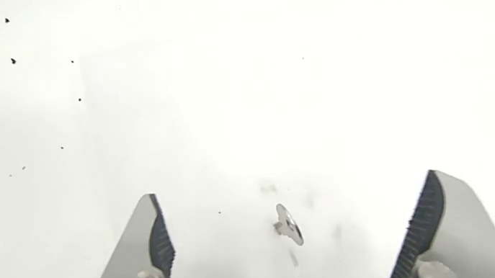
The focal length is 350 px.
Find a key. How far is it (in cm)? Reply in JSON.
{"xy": [291, 225], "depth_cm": 17.2}
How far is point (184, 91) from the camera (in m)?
0.186
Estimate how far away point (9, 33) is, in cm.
18.9
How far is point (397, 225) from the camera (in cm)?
17.7
